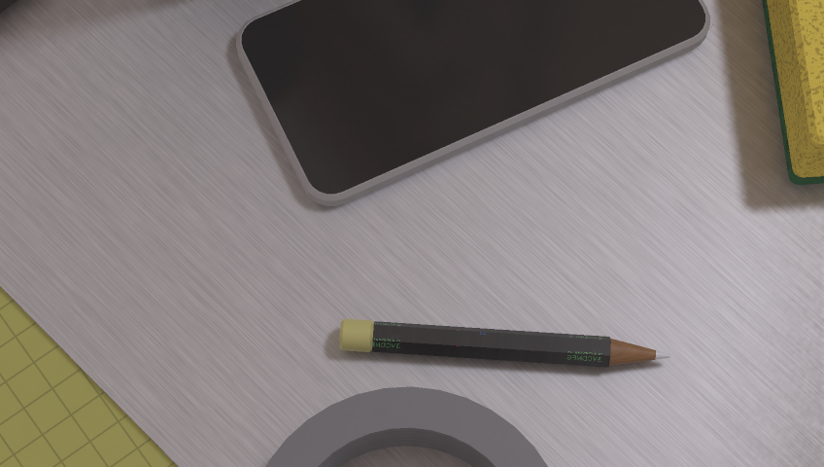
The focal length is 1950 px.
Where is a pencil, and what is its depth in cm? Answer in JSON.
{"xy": [490, 343], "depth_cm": 64.6}
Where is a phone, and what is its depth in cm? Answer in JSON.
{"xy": [438, 75], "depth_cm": 68.1}
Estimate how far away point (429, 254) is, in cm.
66.7
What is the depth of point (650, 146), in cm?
68.2
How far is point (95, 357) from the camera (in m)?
0.653
